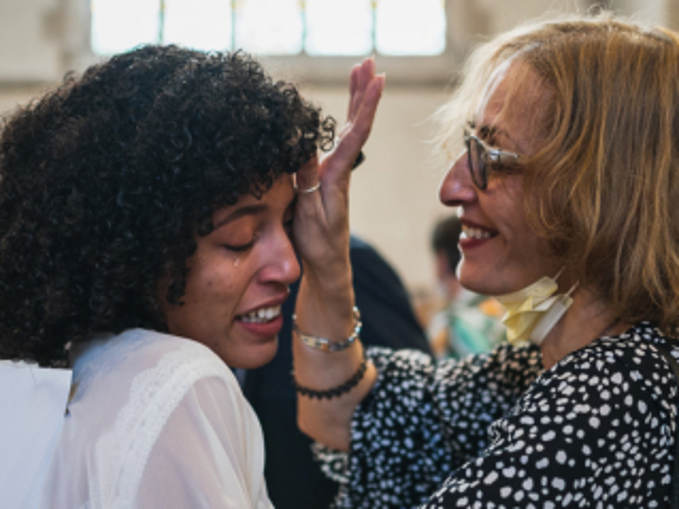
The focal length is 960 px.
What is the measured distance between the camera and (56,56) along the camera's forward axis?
9.75 meters

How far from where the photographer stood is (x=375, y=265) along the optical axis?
1.78 m

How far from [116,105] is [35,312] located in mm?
235

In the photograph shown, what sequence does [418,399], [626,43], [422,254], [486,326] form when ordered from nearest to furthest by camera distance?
[626,43] < [418,399] < [486,326] < [422,254]

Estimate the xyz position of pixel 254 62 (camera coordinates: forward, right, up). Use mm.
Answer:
(1130, -99, 224)

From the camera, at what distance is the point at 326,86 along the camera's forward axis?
979cm

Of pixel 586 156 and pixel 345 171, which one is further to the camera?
pixel 345 171

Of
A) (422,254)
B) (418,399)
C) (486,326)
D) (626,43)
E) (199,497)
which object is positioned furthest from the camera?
(422,254)

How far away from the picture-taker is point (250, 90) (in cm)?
108

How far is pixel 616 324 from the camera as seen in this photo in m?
1.06

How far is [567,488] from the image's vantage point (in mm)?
866

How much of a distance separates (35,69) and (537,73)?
370 inches

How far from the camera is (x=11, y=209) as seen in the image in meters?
1.08

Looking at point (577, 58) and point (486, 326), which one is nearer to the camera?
point (577, 58)

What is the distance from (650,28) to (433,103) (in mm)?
8737

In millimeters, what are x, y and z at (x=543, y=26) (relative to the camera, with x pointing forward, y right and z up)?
(1163, 247, 275)

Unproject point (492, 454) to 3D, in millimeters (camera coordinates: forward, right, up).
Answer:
(894, 143, -187)

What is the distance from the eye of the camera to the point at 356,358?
144 centimetres

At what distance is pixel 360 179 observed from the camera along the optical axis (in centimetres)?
956

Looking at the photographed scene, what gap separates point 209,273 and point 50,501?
283 millimetres

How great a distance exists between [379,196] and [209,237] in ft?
28.8

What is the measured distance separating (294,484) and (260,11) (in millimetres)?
8906

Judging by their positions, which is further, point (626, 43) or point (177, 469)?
point (626, 43)
